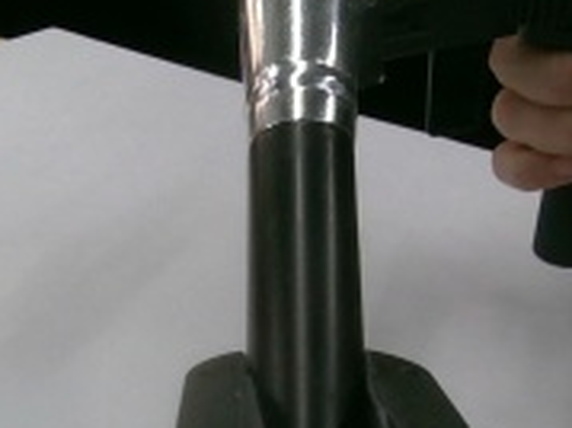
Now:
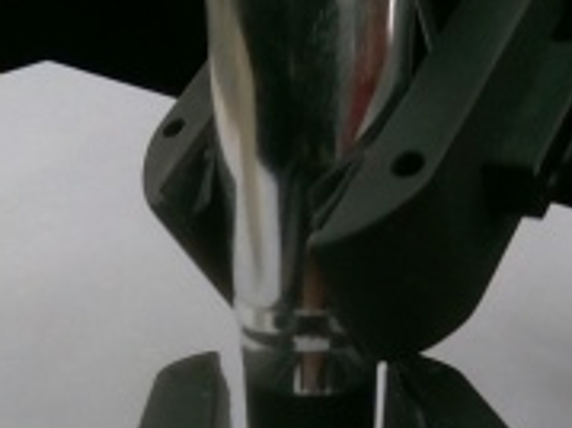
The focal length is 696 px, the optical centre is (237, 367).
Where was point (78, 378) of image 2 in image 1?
[110, 289]
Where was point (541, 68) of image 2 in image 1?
moved
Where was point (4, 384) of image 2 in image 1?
[51, 292]
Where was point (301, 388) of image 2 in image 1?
moved
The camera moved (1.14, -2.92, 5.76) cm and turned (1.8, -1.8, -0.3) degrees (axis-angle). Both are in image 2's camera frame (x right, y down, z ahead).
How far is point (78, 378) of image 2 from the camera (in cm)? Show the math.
In image 1: (110, 289)
Lens distortion: small
With the camera's turn undone = (110, 289) rotated by (-1.8, 1.8, 0.3) degrees = (133, 311)
Parallax in y = 311 - 378 = -67 px
Pixels from centre = 311 - 367 = -56 px
Depth = (focal length · move down - pixels from centre · move ahead) / parallax = (696 · (-2.92) - (-56) · 5.76) / (-67) = (-2032.32 - (-322.56)) / (-67) = -1709.76 / (-67) = 25.5 cm
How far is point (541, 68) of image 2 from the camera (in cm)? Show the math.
In image 1: it moved, so can't triangulate
Depth by eye ≈ 8.0 cm
